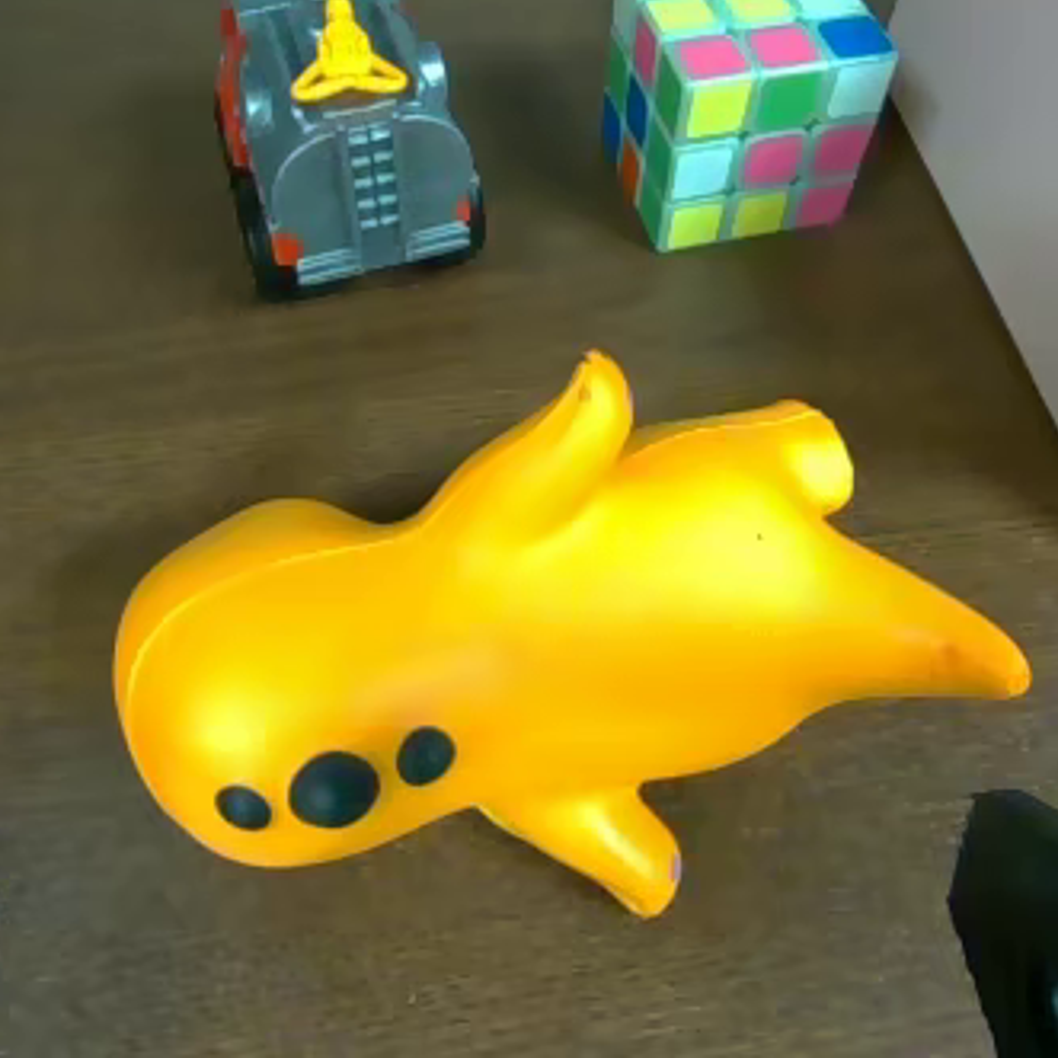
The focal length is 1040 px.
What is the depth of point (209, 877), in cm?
20.4
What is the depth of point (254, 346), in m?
0.278
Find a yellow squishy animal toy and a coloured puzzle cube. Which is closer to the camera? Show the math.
Yellow squishy animal toy: at (522, 653), depth ≈ 16.4 cm
Coloured puzzle cube: at (749, 68), depth ≈ 24.9 cm
Comparison: 16.4 < 24.9
Closer: yellow squishy animal toy
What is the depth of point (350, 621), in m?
0.160
